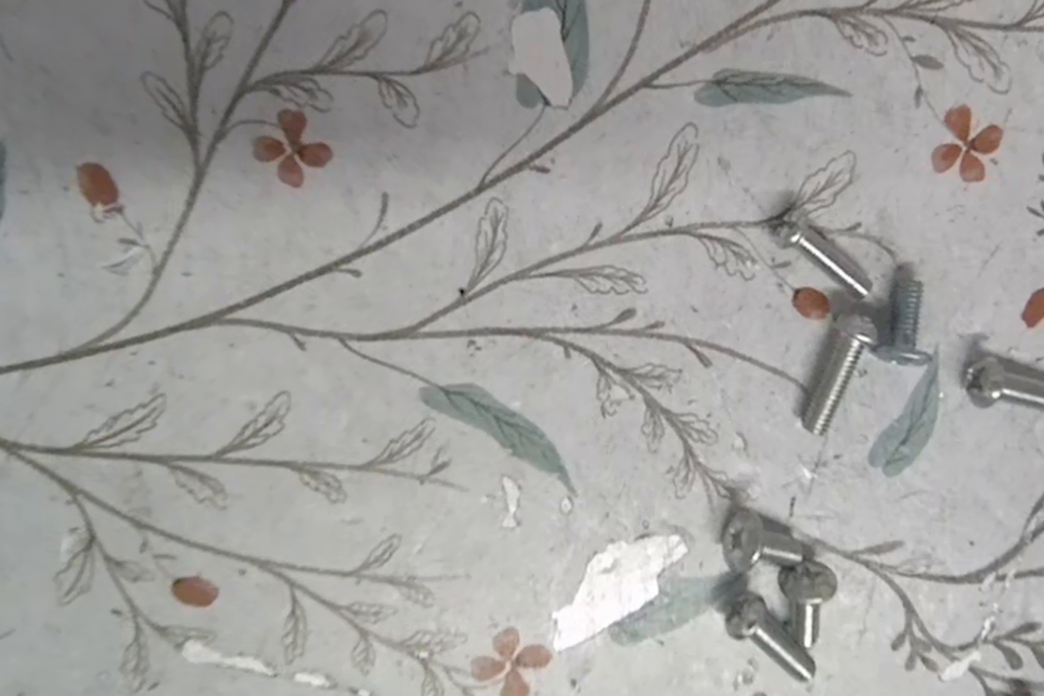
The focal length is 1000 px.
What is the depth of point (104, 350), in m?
0.176
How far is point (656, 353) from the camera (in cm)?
19.3
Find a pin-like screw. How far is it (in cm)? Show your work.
Location: (791, 228)
Endpoints: (778, 218), (877, 295)
Size in pixels = sqrt((877 - 778)^2 + (295 - 218)^2) = 125 px
Real size ≈ 2.5 cm
Distance from the camera = focal length * real size / size in pixels = 1000 * 2.5 / 125 = 20.0 cm
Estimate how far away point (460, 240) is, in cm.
18.3
